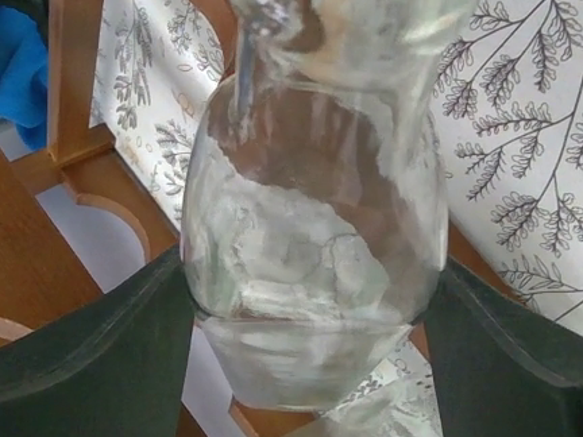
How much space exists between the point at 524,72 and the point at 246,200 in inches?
3.85

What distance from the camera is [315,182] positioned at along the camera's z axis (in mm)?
111

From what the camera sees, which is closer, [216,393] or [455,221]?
[455,221]

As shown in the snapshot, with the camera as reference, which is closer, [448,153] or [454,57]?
[454,57]

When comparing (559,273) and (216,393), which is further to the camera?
(216,393)

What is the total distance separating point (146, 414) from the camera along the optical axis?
0.354ft

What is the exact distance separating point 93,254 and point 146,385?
0.376 m

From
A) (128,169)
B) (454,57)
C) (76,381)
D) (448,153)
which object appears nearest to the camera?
(76,381)

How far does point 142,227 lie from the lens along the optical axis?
39.2 centimetres

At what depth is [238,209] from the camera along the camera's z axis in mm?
116

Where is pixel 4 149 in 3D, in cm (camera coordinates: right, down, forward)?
(-23.4, -5.7, 48.3)

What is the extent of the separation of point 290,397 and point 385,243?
0.181 ft

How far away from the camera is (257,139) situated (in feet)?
0.358

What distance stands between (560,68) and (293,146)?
0.092m

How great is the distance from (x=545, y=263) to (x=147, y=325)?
0.454 ft

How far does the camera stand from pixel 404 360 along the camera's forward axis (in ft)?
0.913

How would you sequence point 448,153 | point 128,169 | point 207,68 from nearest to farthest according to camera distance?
point 448,153 → point 207,68 → point 128,169

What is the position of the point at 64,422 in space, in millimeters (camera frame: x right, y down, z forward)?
(-28, 25, 74)

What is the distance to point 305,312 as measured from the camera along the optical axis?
4.85 inches

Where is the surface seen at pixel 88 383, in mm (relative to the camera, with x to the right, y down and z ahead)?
(-27, 22, 80)

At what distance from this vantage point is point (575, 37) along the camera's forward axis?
0.481ft

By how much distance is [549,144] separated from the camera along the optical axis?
168 millimetres
